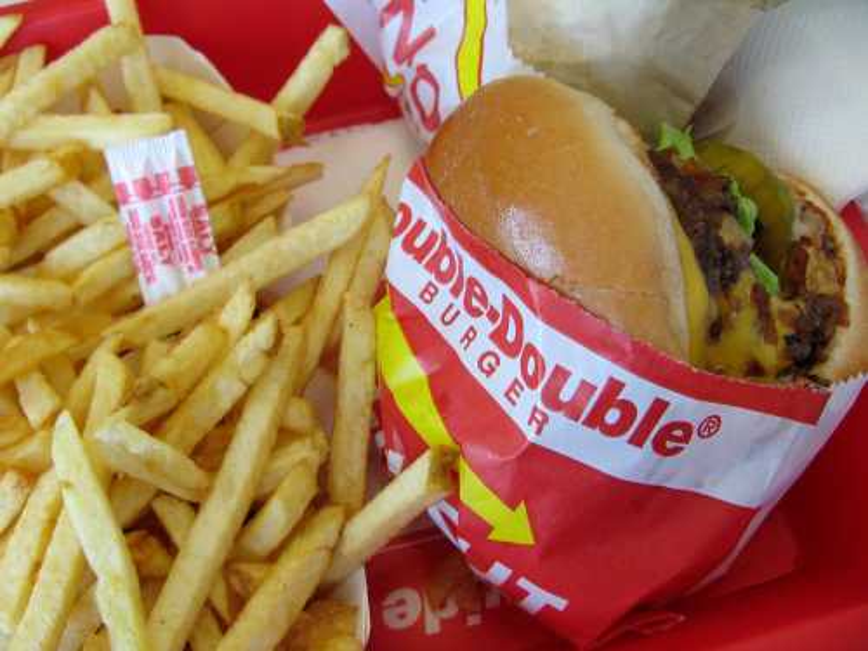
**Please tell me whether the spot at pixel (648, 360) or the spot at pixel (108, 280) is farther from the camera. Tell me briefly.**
The spot at pixel (108, 280) is the farther one.

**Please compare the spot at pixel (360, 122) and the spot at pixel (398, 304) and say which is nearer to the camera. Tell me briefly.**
The spot at pixel (398, 304) is closest.

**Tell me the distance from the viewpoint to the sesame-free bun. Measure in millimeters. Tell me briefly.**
Close to 379mm.

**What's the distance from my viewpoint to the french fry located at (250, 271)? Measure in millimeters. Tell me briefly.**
Looks like 418mm.

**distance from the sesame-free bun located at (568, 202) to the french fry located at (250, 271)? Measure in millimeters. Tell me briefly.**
roughly 97mm

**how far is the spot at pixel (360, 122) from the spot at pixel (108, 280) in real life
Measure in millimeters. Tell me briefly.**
I'd say 155mm.

